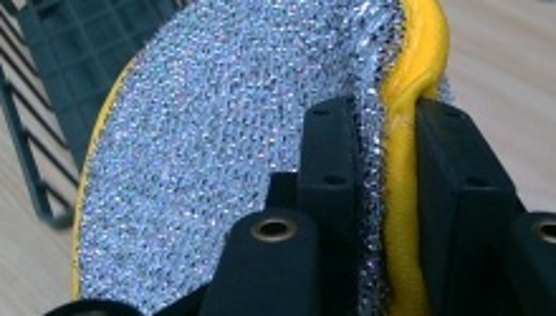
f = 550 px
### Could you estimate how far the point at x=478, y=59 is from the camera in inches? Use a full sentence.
The photo places the point at x=478, y=59 at a depth of 12.9 in.

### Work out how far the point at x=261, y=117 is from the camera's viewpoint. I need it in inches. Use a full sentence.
From the lens, the point at x=261, y=117 is about 4.6 in away.

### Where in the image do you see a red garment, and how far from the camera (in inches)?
No red garment in view, so I can't say.

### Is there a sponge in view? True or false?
true

